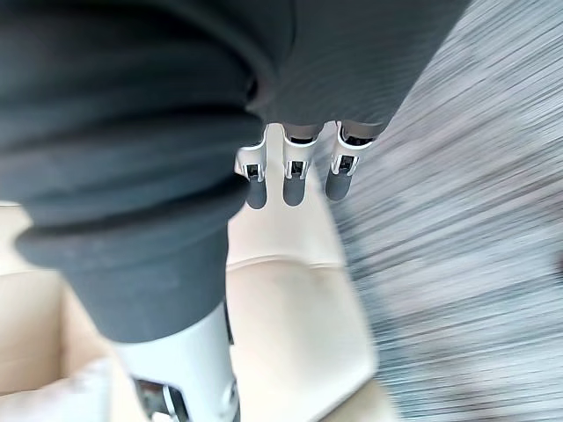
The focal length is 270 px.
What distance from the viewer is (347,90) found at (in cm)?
6.8

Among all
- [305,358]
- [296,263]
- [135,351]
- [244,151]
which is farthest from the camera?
[296,263]

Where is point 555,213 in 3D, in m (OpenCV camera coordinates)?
(0.450, -0.015, 0.417)

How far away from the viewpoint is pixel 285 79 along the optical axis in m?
0.060

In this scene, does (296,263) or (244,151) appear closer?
(244,151)

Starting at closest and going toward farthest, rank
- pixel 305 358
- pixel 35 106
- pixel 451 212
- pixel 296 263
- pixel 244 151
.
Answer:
pixel 35 106
pixel 244 151
pixel 305 358
pixel 296 263
pixel 451 212

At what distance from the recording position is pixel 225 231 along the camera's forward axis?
2.70 inches

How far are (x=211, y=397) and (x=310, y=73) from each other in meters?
0.088

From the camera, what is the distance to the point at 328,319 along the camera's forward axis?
0.408m

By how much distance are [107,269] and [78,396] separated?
541 millimetres

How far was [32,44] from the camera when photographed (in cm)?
3.3

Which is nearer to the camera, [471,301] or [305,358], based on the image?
[305,358]

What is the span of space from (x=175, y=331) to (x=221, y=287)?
0.015m

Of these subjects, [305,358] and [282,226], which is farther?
[282,226]

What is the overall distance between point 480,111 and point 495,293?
0.332m

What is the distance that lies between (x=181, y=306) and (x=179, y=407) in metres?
0.032

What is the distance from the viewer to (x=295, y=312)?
353mm

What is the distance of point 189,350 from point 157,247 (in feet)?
0.100

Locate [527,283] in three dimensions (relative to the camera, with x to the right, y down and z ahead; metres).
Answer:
(0.415, 0.101, 0.430)

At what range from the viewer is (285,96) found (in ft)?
0.217

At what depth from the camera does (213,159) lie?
0.053 m

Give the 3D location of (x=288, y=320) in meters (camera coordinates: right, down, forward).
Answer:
(0.017, 0.125, 0.337)

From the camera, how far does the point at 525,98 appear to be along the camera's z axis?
0.453m
